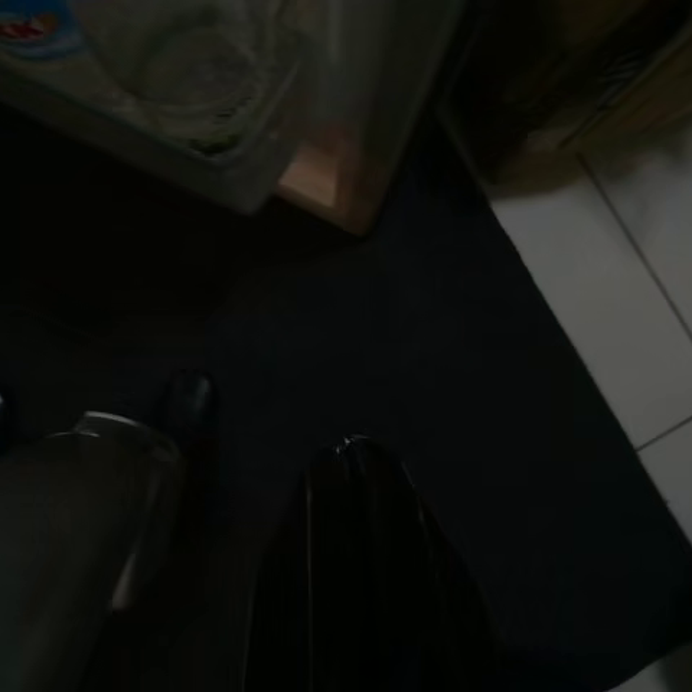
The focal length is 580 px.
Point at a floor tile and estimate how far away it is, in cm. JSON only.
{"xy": [632, 310], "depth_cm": 63.8}
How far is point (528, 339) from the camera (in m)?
0.632
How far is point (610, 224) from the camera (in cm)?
64.3
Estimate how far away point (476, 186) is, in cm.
63.5
